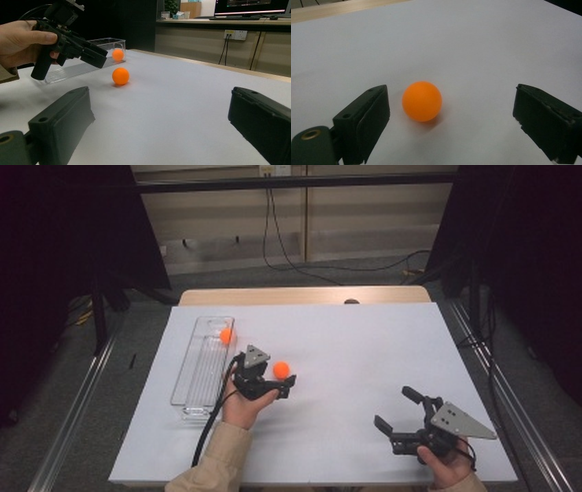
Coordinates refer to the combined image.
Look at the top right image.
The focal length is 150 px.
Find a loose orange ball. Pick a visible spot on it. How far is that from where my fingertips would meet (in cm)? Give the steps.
Where the fingertips would meet: at (449, 92), depth ~ 11.4 cm
Loose orange ball: at (422, 101), depth ~ 13.6 cm
Forward = object depth - fingertip depth = 13.6 - 11.4 = 2.2 cm
Right of the fingertips ~ -2.2 cm
Down from the fingertips ~ 1.0 cm
Total distance = sqrt(forward**2 + right**2 + down**2) = sqrt(2.2**2 + (-2.2)**2 + 1.0**2) = 3.3 cm
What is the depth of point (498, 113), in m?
0.173
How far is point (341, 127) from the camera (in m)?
0.060
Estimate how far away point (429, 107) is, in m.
0.138
